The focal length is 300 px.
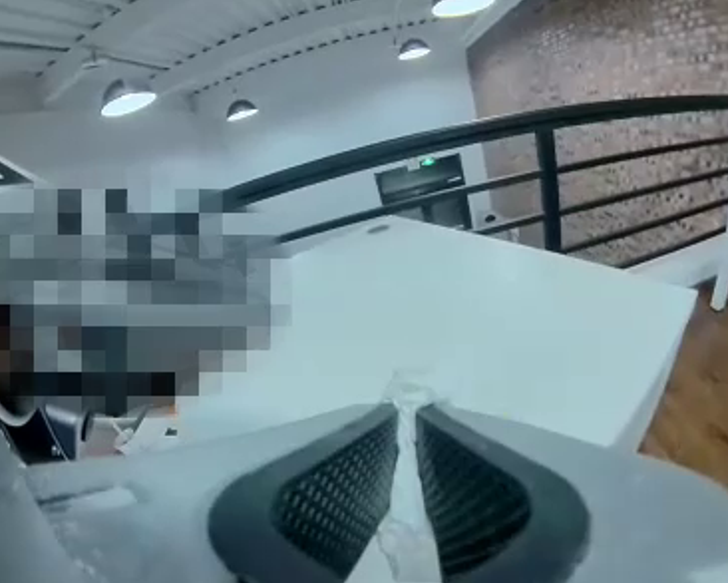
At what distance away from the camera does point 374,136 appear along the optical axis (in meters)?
5.145

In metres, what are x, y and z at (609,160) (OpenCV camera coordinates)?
(0.988, -0.521, 0.906)

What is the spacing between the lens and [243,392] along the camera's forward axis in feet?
1.302

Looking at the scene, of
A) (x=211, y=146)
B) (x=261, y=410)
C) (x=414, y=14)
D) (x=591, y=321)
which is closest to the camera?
(x=591, y=321)

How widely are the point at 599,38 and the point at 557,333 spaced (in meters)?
3.261

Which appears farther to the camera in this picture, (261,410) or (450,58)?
(450,58)

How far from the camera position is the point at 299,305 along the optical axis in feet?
1.897

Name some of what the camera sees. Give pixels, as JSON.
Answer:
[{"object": "tissue", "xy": [408, 398]}]

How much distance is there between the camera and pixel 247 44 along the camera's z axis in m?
3.489

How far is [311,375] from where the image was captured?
391 millimetres

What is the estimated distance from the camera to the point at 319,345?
1.455ft

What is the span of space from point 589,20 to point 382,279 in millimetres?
3348

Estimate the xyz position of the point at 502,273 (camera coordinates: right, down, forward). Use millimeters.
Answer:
(220, -26, 448)

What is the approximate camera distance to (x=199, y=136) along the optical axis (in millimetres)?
5184

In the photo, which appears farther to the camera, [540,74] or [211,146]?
[211,146]

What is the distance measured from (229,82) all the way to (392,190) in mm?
3776

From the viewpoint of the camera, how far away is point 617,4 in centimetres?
127.0

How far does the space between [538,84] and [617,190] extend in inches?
71.51
